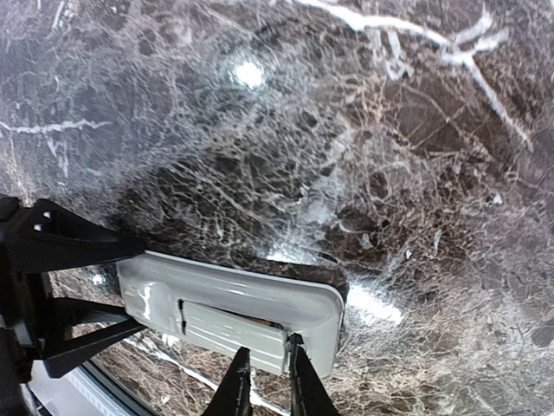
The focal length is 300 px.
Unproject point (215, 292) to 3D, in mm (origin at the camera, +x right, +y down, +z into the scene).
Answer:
(-25, 39, 134)

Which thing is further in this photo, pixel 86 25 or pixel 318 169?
pixel 86 25

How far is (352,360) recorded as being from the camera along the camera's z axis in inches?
5.32

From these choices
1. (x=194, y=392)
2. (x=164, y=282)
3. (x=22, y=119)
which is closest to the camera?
(x=164, y=282)

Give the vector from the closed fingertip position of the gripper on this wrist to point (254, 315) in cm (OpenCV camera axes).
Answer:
(-0.7, -0.5, 3.2)

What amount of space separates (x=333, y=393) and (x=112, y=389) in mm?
248

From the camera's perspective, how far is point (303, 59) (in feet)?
0.372

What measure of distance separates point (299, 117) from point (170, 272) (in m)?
0.098

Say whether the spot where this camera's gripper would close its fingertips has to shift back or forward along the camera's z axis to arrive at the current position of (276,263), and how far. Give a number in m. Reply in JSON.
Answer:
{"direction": "forward", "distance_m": 0.045}

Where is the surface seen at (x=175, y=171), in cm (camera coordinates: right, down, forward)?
(-4.9, -2.0, 15.0)

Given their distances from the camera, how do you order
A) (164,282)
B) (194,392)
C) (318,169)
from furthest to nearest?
(194,392), (164,282), (318,169)

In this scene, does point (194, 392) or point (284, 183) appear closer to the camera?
point (284, 183)

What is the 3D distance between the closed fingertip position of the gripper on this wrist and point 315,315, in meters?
0.032

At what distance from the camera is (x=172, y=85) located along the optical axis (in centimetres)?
14.0

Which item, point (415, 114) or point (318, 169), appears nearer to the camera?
point (415, 114)

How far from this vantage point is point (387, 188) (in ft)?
0.370

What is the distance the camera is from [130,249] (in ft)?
0.501

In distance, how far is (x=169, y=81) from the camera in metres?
0.140

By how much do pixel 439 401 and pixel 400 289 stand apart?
7.9 centimetres

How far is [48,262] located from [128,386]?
0.188 metres

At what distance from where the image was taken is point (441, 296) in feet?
0.368

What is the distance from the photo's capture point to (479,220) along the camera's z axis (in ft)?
0.328

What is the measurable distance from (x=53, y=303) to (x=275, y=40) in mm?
219

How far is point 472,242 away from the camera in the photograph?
10.3 centimetres

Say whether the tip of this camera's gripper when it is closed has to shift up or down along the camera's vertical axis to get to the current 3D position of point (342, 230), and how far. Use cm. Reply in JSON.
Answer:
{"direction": "up", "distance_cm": 4.3}

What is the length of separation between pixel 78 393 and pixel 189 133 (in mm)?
405

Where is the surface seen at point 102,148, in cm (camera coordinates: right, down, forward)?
(-10.8, -3.9, 17.0)
